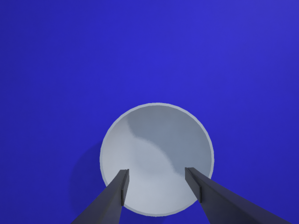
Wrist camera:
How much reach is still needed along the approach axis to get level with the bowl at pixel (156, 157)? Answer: The approach-axis offset between the TCP and the bowl is 7.1 cm.
